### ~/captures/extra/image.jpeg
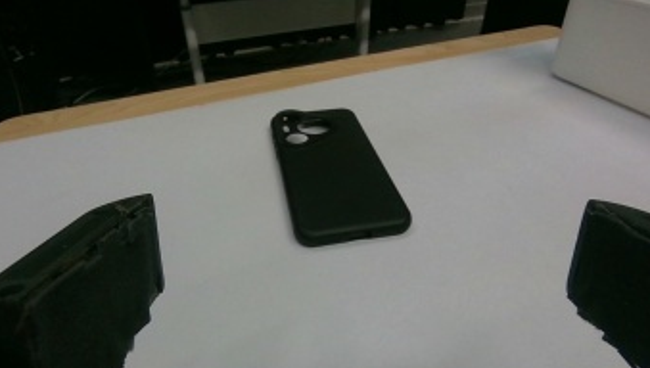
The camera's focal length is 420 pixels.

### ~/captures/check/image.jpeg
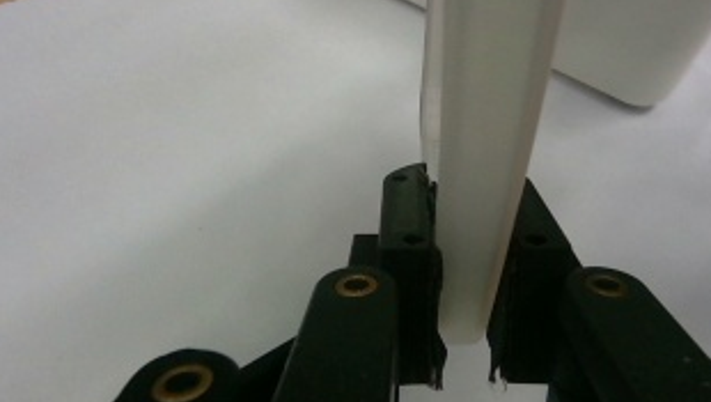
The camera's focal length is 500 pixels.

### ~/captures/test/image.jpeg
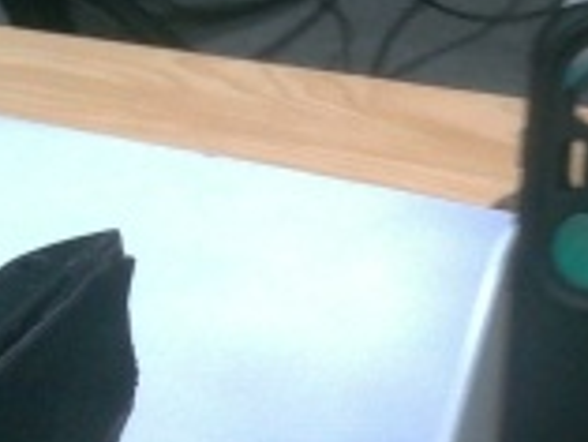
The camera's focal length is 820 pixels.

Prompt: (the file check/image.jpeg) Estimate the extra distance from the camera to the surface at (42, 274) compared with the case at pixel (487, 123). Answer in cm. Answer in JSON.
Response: {"result_cm": 15.2}

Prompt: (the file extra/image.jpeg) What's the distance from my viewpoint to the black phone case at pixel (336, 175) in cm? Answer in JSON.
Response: {"result_cm": 30.5}

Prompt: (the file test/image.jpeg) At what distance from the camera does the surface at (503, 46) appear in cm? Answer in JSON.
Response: {"result_cm": 147.5}

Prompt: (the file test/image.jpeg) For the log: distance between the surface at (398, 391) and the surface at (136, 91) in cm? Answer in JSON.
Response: {"result_cm": 26.0}

